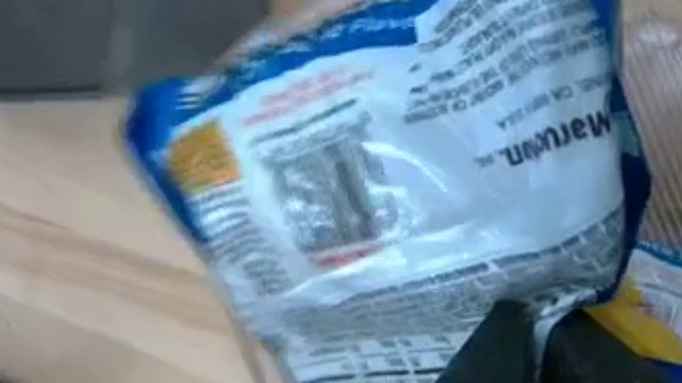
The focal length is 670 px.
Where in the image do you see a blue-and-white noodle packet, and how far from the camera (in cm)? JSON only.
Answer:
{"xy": [425, 196], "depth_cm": 10.3}

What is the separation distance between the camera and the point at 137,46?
321mm

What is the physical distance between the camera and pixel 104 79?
332 millimetres

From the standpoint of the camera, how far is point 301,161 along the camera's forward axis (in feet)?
0.387

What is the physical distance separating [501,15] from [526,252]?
0.111ft

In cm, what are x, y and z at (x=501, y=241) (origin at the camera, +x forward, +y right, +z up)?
(9.6, 2.4, -0.7)

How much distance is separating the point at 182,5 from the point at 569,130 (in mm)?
251

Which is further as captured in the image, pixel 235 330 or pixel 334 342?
pixel 235 330

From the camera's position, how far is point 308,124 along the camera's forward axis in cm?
11.7

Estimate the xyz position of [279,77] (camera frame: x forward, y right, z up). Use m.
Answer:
(0.121, -0.010, 0.020)

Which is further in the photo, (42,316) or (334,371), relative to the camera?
(42,316)

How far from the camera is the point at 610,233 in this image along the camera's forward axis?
0.087 metres

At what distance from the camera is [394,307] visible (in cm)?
11.0

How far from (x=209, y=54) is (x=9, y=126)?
4.90 inches

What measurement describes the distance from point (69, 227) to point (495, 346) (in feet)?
1.016

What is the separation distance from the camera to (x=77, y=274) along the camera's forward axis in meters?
0.354

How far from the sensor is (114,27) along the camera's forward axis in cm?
32.6

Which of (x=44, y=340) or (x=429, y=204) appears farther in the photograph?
(x=44, y=340)
